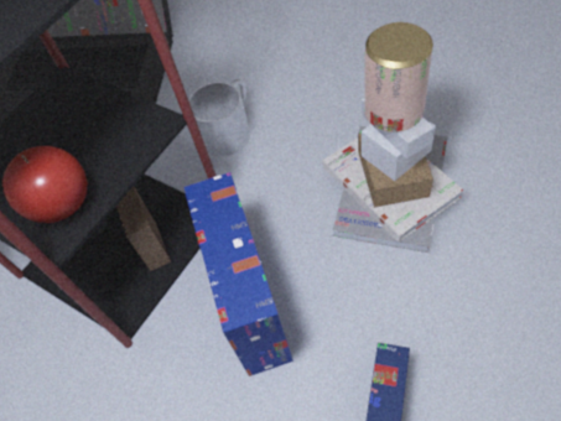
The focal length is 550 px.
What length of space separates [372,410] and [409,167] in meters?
0.324

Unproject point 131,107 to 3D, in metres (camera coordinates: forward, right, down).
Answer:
(0.689, -0.185, -0.128)

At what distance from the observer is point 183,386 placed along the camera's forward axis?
703mm

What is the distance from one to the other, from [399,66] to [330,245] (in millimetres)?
292

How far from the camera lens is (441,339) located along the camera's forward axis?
27.39 inches

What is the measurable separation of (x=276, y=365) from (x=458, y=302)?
255 millimetres

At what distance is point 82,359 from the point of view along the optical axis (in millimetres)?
742

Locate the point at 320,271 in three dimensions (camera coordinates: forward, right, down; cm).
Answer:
(77.1, 5.6, 8.7)

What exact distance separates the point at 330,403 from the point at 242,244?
0.756ft

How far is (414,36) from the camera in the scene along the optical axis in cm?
61.1

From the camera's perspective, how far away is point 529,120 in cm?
87.3

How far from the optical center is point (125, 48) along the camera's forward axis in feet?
3.526

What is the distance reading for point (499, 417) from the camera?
63.5cm

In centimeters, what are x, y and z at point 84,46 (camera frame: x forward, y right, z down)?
(109.6, -38.6, -32.3)

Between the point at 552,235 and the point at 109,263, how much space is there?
25.13 inches

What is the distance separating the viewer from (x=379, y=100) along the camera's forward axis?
2.110ft

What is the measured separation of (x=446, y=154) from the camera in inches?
33.75
